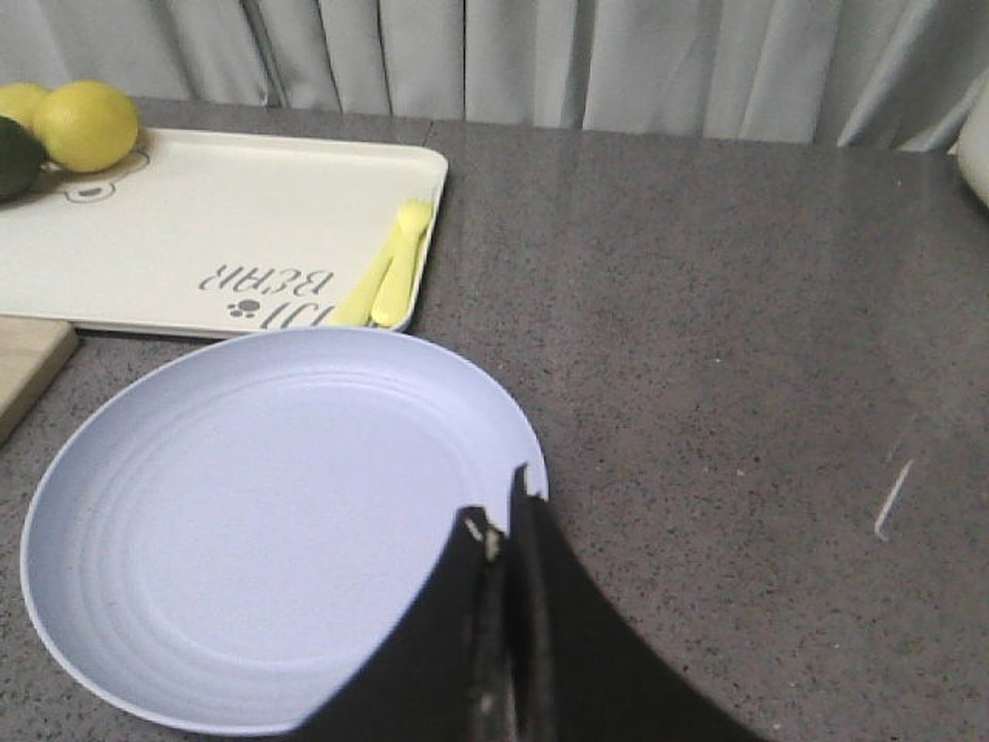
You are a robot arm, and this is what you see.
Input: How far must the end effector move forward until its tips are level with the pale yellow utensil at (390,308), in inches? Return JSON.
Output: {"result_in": 14.3}
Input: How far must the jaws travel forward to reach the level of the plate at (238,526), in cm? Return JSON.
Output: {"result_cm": 20.8}
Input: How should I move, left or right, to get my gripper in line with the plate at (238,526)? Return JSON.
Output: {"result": "left"}
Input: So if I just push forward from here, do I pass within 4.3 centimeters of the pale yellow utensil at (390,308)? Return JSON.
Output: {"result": false}
